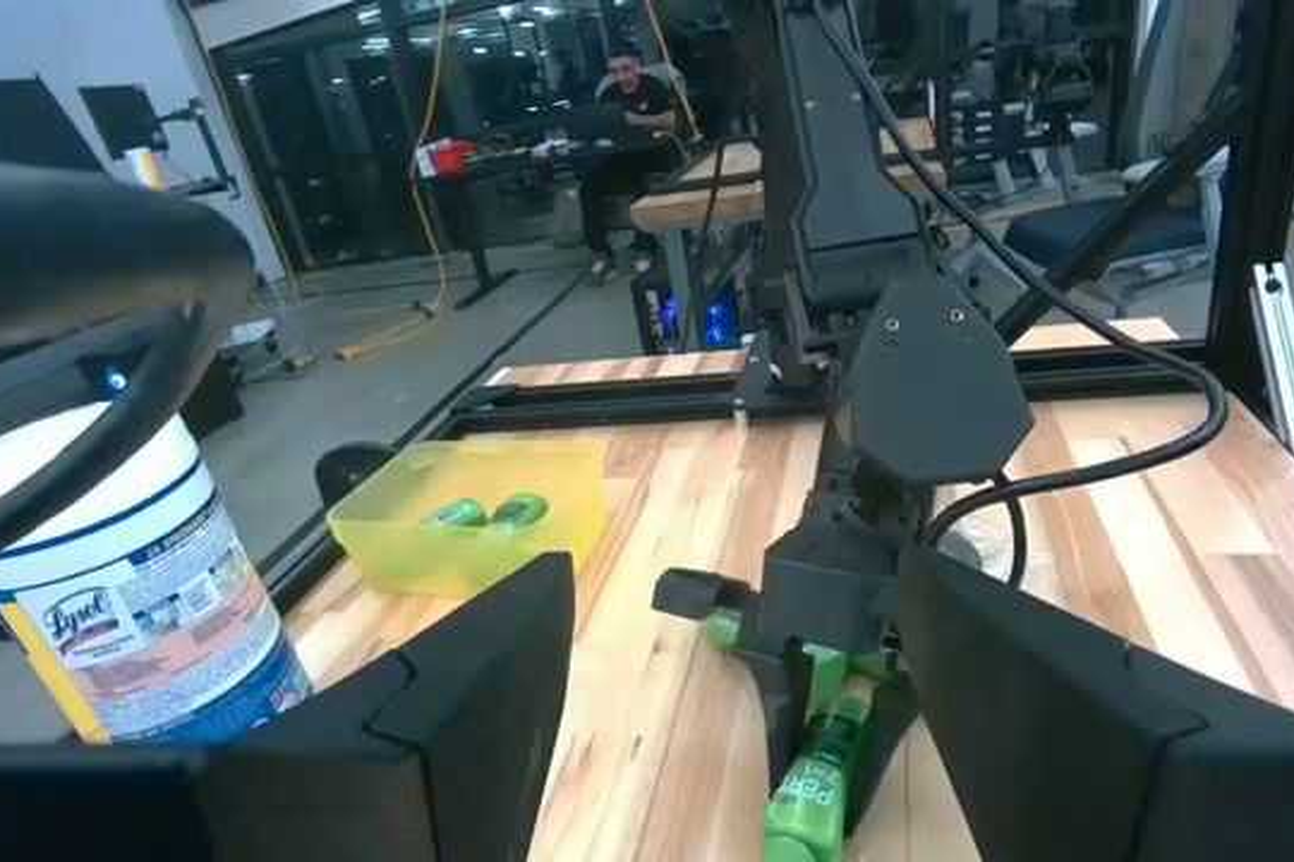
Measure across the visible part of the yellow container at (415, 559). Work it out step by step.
Physical size: about 20.3 cm
Edge pixels: (329, 519), (602, 519)
Size in the image = 602 - 329 = 273 px
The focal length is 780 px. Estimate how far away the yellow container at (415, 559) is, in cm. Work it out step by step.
Depth = focal length * physical size / size in the image = 780 * 20.3 / 273 = 58.0 cm
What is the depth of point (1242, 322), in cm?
62.4
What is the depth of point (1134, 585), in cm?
46.6
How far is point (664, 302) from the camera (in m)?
2.694
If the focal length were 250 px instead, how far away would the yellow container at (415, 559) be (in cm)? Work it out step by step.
Depth = focal length * physical size / size in the image = 250 * 20.3 / 273 = 18.6 cm
